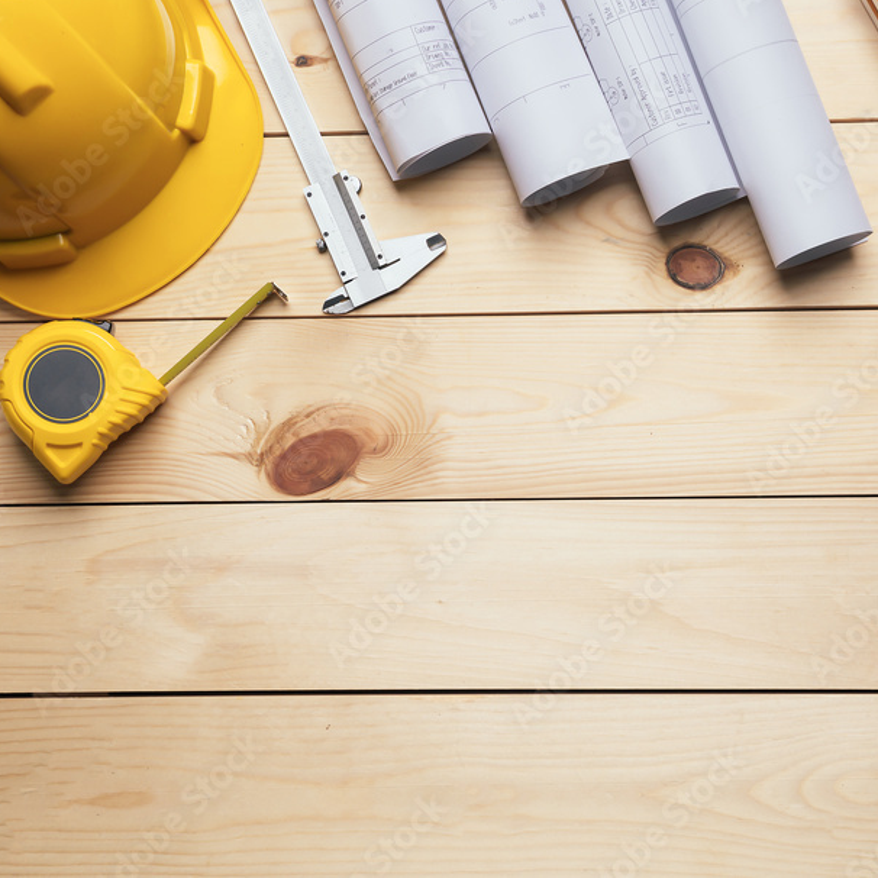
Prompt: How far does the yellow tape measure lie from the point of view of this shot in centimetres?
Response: 48.5

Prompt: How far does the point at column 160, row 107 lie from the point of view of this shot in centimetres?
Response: 49.1

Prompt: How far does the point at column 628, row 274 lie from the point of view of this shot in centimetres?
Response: 52.2

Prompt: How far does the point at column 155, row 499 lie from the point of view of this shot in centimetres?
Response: 50.6

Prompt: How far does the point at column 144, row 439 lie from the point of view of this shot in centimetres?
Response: 50.9

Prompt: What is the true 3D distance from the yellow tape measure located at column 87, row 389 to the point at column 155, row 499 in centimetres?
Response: 6.4

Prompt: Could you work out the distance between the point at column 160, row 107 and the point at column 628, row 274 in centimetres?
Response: 24.5

